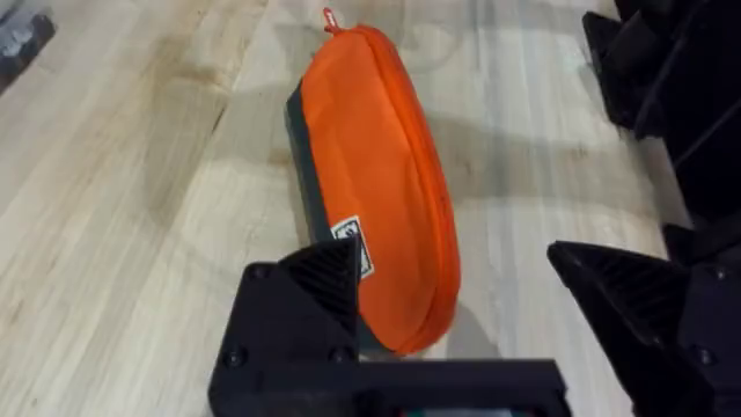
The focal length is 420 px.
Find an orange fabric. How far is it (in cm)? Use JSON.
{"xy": [379, 173], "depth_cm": 24.3}
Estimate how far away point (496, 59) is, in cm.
45.7
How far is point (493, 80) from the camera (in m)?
0.439
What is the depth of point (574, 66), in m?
0.490
